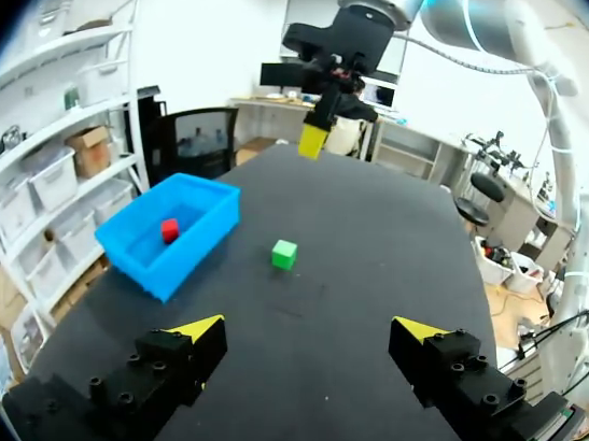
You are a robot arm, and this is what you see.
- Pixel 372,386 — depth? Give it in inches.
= 7.9
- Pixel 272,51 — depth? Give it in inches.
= 104.3
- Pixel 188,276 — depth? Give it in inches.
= 12.3
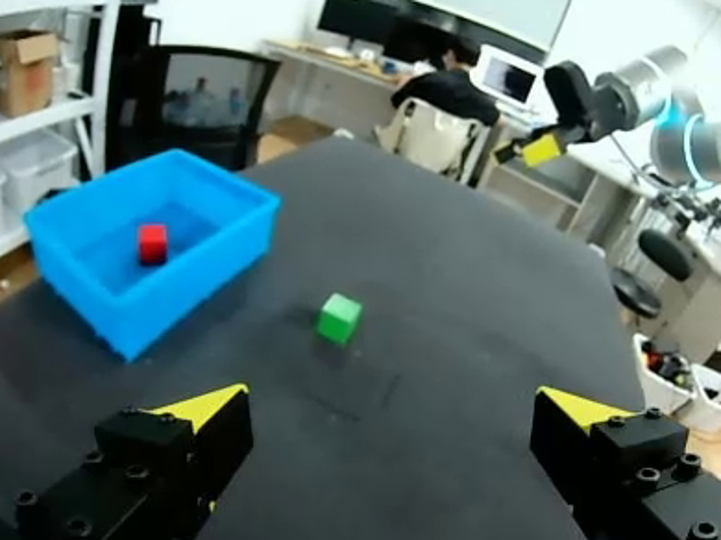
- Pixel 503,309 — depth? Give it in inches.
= 19.5
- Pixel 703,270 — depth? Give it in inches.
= 53.0
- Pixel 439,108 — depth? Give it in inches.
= 75.5
